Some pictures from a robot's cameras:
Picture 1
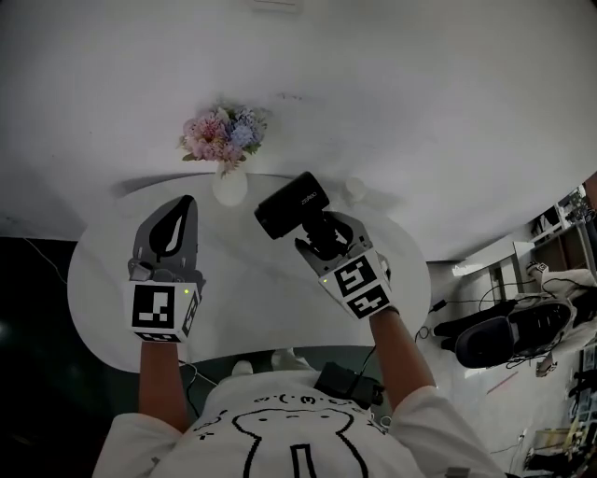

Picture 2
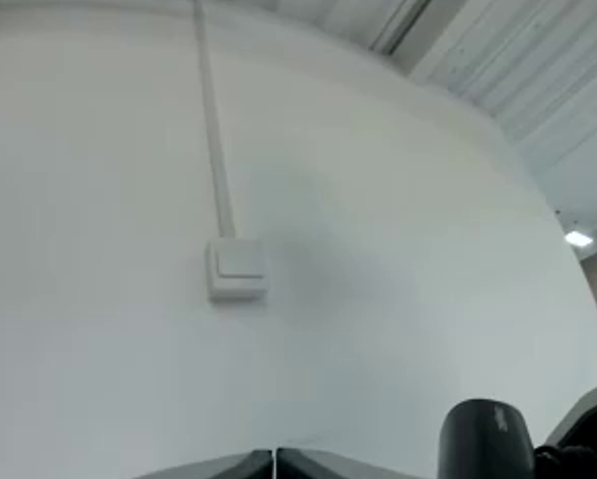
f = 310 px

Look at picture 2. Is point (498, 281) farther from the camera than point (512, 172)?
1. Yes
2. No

2

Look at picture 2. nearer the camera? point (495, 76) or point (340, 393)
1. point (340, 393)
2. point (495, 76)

1

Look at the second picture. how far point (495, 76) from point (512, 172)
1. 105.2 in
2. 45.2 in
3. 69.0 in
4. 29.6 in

4

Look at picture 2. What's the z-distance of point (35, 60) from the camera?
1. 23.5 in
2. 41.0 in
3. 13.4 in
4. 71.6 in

1

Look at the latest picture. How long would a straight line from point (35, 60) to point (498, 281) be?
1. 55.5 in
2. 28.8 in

1

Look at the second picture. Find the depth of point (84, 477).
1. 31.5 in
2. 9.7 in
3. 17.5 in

2

